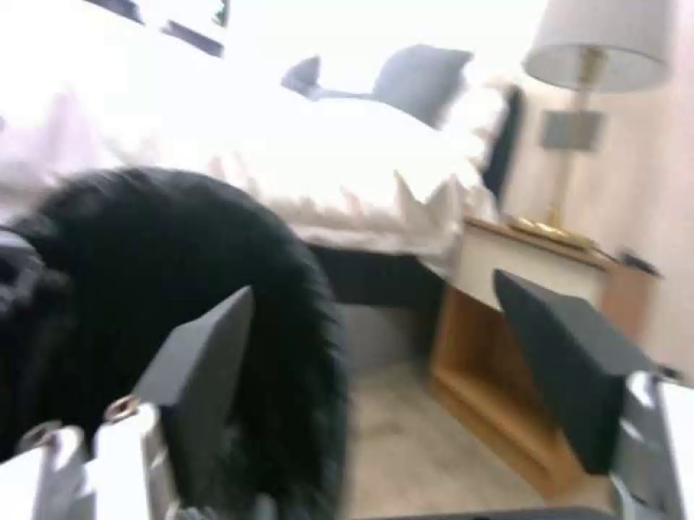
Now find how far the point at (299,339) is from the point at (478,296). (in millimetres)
806
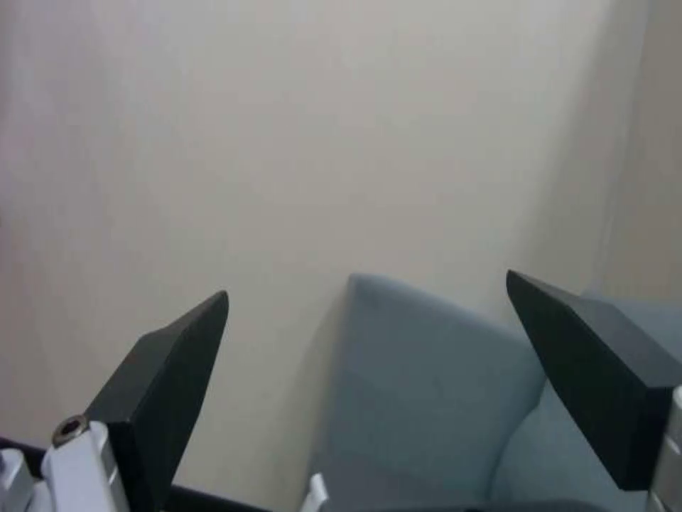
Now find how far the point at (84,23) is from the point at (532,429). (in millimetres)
1235
